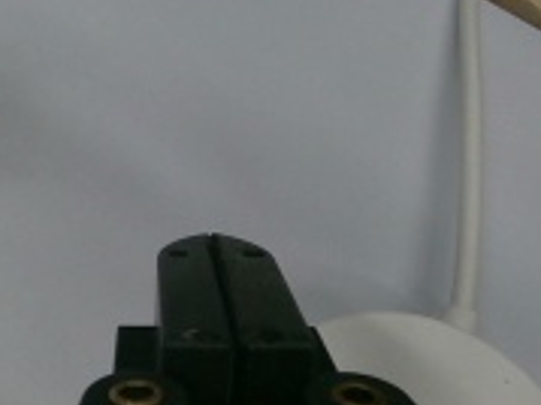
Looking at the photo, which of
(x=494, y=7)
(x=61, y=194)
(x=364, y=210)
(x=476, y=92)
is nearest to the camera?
(x=61, y=194)

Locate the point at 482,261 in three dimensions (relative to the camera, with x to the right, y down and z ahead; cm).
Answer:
(6.6, 1.9, 22.6)

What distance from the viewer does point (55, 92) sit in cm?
21.1

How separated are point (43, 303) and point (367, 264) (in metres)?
0.10

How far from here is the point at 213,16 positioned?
240mm

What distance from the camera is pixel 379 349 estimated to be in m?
0.17

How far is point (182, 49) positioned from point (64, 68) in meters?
0.04

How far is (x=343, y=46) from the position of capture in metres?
0.25

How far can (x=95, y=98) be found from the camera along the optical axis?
0.21 meters

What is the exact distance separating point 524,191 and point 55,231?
158mm

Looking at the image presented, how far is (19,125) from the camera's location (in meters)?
0.20

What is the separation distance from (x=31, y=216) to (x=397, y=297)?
0.12 meters

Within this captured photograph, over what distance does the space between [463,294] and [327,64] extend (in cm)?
9.2

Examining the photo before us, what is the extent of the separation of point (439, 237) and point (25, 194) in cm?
13.3

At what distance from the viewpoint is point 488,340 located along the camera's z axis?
0.22 meters

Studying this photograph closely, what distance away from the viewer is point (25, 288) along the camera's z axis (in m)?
0.18

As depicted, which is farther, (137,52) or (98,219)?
(137,52)

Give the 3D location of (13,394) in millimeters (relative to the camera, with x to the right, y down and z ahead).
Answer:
(-70, 53, 169)

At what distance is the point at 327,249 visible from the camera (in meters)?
0.21

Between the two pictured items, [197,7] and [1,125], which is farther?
[197,7]

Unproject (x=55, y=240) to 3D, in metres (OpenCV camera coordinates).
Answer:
(-0.065, 0.011, 0.191)

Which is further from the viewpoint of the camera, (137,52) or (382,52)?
(382,52)

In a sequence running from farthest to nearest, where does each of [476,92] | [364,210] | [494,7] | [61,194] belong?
[494,7] > [476,92] > [364,210] > [61,194]
